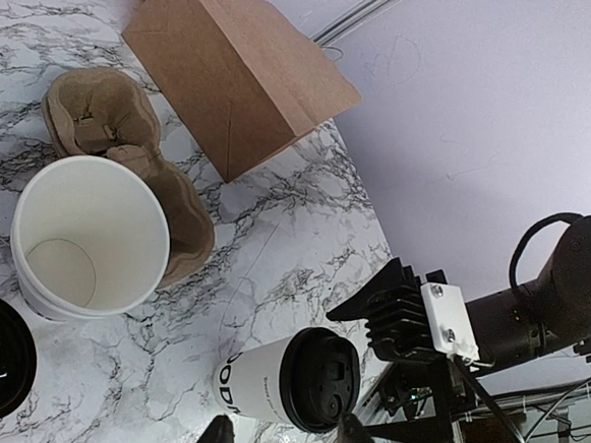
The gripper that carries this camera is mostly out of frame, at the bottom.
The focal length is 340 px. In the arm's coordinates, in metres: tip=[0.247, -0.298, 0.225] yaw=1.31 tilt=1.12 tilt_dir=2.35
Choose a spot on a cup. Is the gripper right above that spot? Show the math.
Cup: pixel (299, 380)
Going straight down, the gripper lands at: (89, 401)
Offset right in the picture ≈ 0.116 m
Offset up in the picture ≈ 0.028 m
Picture right, in the arm's axes = (cos(yaw), sin(yaw)) = (cos(1.31), sin(1.31)) = (0.258, 0.966)
Picture up, in the arm's axes = (-sin(yaw), cos(yaw)) = (-0.966, 0.258)
Move = offset right × picture right + offset up × picture up = 0.116 × (0.258, 0.966) + 0.028 × (-0.966, 0.258) = (0.003, 0.119) m
New position = tip + move = (0.247, -0.298) + (0.003, 0.119) = (0.250, -0.179) m
Length of the move = √(0.003² + 0.119²) = 0.119 m
Lined up (within 0.02 m)? 0.119 ≥ 0.02, so no
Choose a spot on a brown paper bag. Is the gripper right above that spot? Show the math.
Brown paper bag: pixel (245, 80)
Going straight down, the gripper lands at: (89, 401)
Offset right in the picture ≈ 0.056 m
Offset up in the picture ≈ 0.321 m
Picture right, in the arm's axes = (cos(yaw), sin(yaw)) = (cos(1.31), sin(1.31)) = (0.258, 0.966)
Picture up, in the arm's axes = (-sin(yaw), cos(yaw)) = (-0.966, 0.258)
Move = offset right × picture right + offset up × picture up = 0.056 × (0.258, 0.966) + 0.321 × (-0.966, 0.258) = (-0.296, 0.137) m
New position = tip + move = (0.247, -0.298) + (-0.296, 0.137) = (-0.049, -0.161) m
Length of the move = √((-0.296)² + 0.137²) = 0.326 m
Lined up (within 0.02 m)? 0.326 ≥ 0.02, so no
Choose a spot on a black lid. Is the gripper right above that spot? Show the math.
Black lid: pixel (319, 370)
Going straight down, the gripper lands at: (89, 401)
Offset right in the picture ≈ 0.131 m
Offset up in the picture ≈ 0.036 m
Picture right, in the arm's axes = (cos(yaw), sin(yaw)) = (cos(1.31), sin(1.31)) = (0.258, 0.966)
Picture up, in the arm's axes = (-sin(yaw), cos(yaw)) = (-0.966, 0.258)
Move = offset right × picture right + offset up × picture up = 0.131 × (0.258, 0.966) + 0.036 × (-0.966, 0.258) = (-0.001, 0.136) m
New position = tip + move = (0.247, -0.298) + (-0.001, 0.136) = (0.246, -0.162) m
Length of the move = √((-0.001)² + 0.136²) = 0.136 m
Lined up (within 0.02 m)? 0.136 ≥ 0.02, so no
